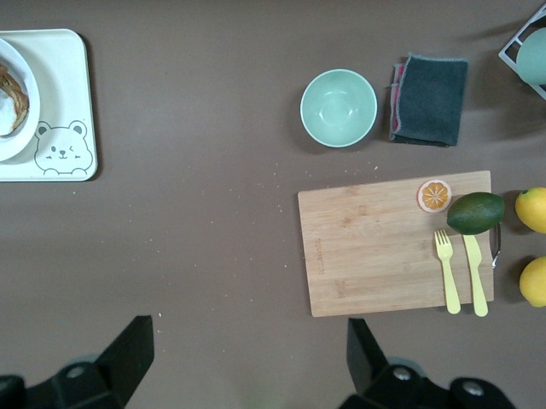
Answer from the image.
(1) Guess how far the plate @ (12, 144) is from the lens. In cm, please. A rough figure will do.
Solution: Measured from the camera, the plate @ (12, 144) is 62 centimetres away.
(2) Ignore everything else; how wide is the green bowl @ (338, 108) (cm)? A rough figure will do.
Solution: A grasp on the green bowl @ (338, 108) requires a jaw opening of about 12 centimetres.
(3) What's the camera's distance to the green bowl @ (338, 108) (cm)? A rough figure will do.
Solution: From the viewpoint of this photo, the green bowl @ (338, 108) is 56 centimetres away.
